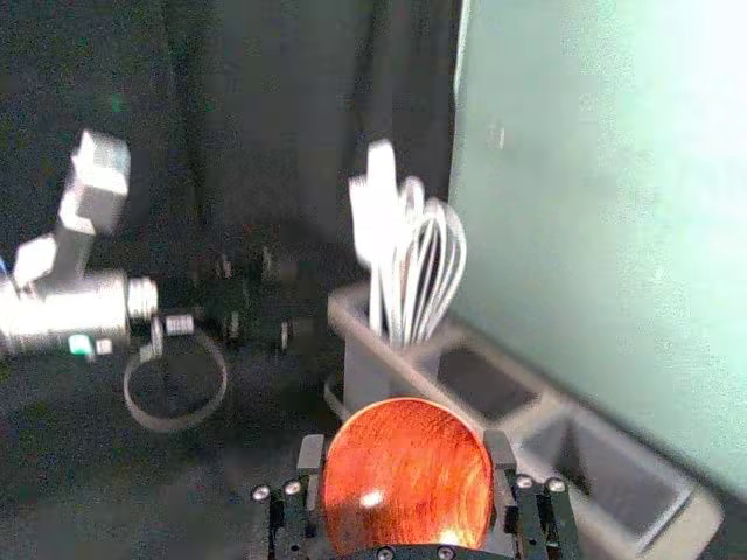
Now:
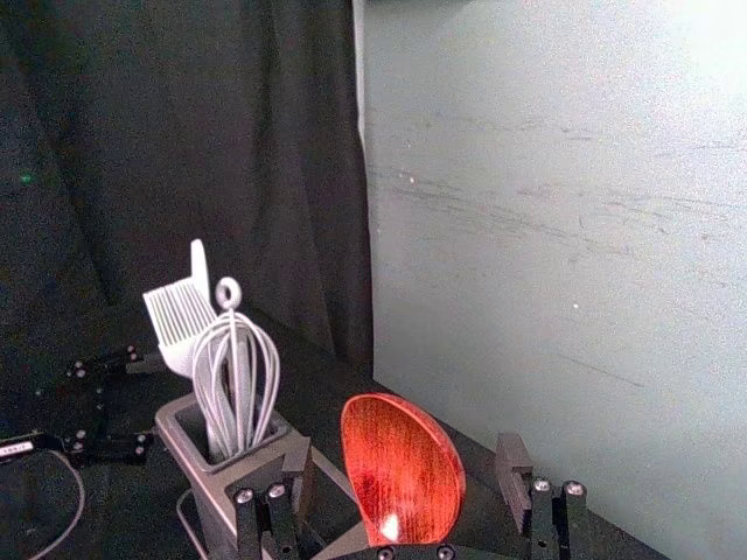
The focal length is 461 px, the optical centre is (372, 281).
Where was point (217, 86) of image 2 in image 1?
[327, 20]
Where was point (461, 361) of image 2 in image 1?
[525, 319]
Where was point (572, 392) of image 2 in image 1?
[638, 358]
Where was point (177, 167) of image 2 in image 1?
[280, 98]
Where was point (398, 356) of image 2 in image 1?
[458, 309]
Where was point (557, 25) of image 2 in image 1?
out of view
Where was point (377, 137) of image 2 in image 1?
[472, 88]
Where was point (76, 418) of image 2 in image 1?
[230, 304]
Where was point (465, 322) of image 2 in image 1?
[535, 281]
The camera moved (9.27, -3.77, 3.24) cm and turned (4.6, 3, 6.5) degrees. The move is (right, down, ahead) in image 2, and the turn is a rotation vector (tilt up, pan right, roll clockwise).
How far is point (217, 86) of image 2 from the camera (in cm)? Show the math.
Match in image 1: (327, 20)
Lens distortion: small
Without the rotation = (327, 20) rotated by (-4.6, -3, -6.5) degrees = (278, 73)
Shift in x = 278 - 217 = 61 px
Pixels from centre = 278 - 372 = -94 px
Depth = (focal length * move right - pixels from centre * move ahead) / shift = (461 * 9.27 - (-94) * 3.24) / 61 = (4273.47 - (-304.56)) / 61 = 4578.03 / 61 = 75.0 cm
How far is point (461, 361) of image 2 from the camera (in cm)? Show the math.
Match in image 1: (525, 319)
Lens distortion: small
Without the rotation = (525, 319) rotated by (-4.6, -3, -6.5) degrees = (505, 339)
Shift in x = 505 - 461 = 44 px
Pixels from centre = 505 - 372 = 133 px
Depth = (focal length * move right - pixels from centre * move ahead) / shift = (461 * 9.27 - 133 * 3.24) / 44 = (4273.47 - 430.92) / 44 = 3842.55 / 44 = 87.3 cm
